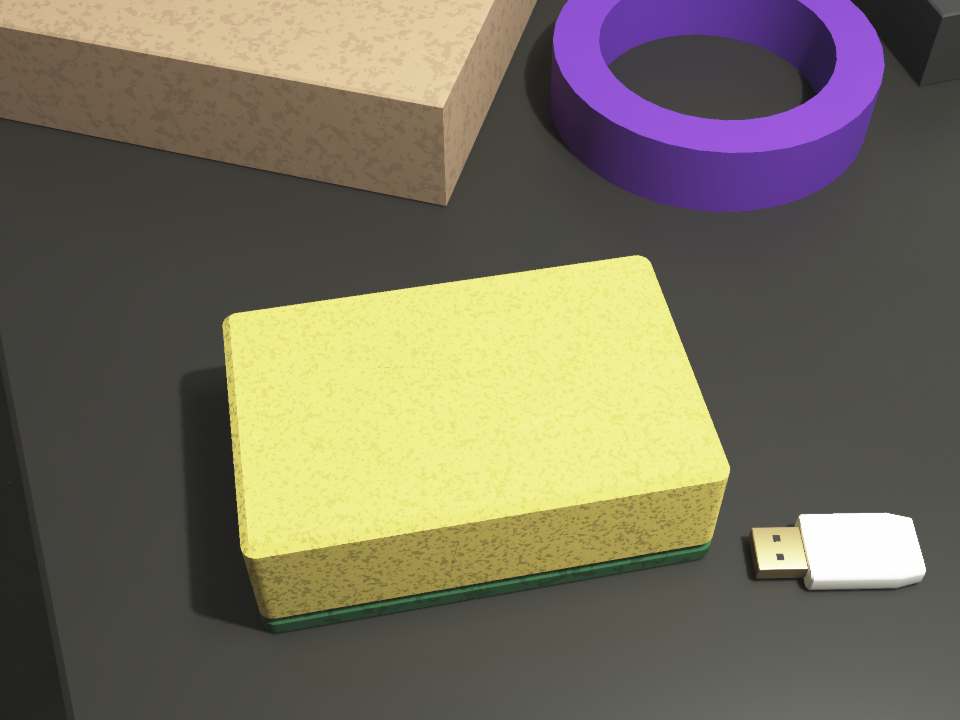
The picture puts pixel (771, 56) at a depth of 43.5 cm.
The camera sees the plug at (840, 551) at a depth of 30.0 cm.
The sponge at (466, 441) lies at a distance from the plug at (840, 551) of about 9.5 cm.
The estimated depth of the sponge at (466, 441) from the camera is 28.5 cm.
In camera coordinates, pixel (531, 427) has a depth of 28.7 cm.
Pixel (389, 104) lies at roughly 36.2 cm from the camera.
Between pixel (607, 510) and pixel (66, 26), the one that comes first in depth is pixel (607, 510).
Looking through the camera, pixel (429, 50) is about 37.3 cm away.
